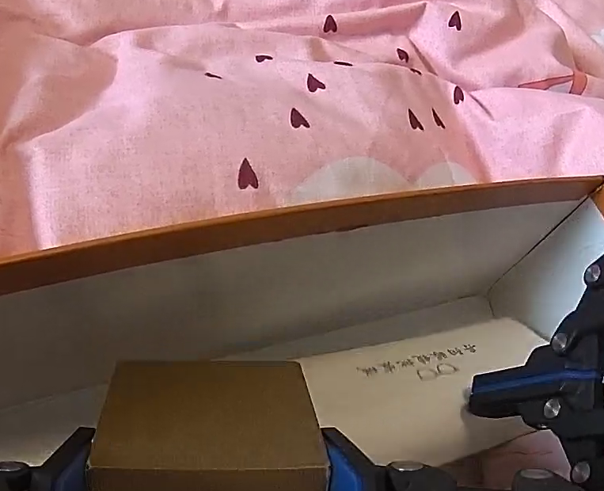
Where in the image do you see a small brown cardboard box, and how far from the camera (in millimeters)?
[207, 461], 121 millimeters

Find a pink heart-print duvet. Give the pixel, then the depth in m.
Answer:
[132, 49], 0.336 m

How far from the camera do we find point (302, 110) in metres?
0.311

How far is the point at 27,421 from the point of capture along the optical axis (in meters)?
0.204

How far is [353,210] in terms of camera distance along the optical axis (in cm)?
18.6

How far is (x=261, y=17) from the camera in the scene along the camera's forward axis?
403 mm

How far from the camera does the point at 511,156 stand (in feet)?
1.175

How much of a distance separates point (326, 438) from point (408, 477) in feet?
0.118

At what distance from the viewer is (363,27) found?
40.3 centimetres

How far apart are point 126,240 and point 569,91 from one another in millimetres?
374

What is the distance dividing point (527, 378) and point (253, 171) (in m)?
0.157

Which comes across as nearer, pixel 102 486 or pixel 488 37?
pixel 102 486

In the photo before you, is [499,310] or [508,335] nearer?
[508,335]

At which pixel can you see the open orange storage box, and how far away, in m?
[211, 239], 0.166 m

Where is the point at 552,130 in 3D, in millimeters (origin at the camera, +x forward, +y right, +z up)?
(348, 160, 75)

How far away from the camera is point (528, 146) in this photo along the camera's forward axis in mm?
353

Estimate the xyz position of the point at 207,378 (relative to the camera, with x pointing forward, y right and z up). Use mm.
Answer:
(152, -24, -35)

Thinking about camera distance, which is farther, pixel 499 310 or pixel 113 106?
pixel 499 310

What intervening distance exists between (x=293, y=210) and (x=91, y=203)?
121 mm

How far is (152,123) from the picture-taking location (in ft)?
0.908
